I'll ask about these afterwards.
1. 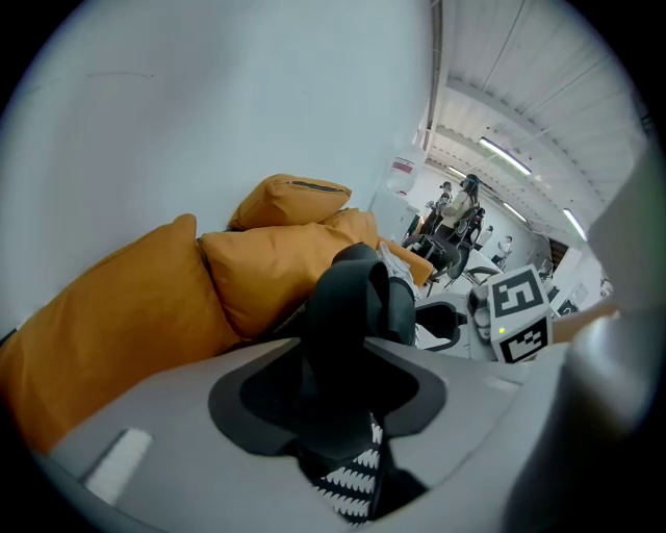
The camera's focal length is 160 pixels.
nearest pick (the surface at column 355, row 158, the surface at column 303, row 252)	the surface at column 303, row 252
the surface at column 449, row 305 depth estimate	19 cm
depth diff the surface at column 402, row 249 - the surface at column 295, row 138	68 cm
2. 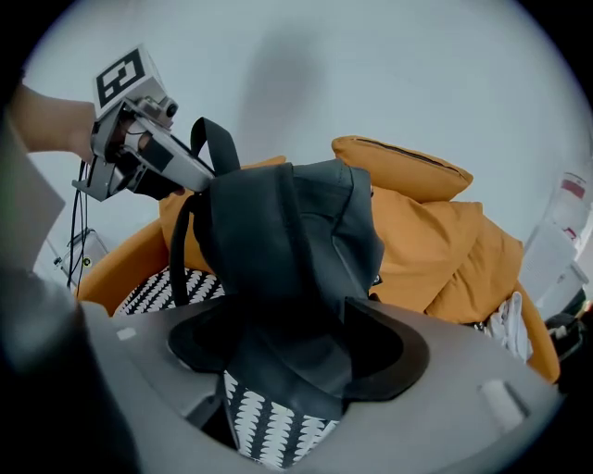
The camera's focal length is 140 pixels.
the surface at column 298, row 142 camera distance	39 cm
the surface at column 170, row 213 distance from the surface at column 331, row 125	58 cm
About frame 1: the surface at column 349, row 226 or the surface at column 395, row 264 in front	the surface at column 349, row 226
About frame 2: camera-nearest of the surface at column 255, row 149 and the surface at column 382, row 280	the surface at column 382, row 280
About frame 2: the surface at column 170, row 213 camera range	38 cm
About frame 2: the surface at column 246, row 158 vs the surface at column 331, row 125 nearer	the surface at column 331, row 125
